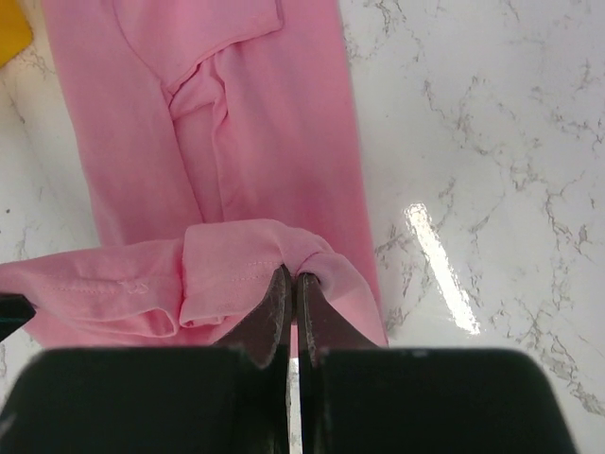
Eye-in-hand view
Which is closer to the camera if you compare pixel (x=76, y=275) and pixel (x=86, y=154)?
pixel (x=76, y=275)

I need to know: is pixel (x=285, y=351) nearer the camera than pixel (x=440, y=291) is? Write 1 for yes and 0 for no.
1

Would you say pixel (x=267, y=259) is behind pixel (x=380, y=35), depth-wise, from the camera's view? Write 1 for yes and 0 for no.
0

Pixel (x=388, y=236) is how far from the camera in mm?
271 millimeters

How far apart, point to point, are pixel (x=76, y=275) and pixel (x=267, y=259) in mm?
104 millimeters

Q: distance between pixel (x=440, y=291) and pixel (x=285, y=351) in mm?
221 millimeters

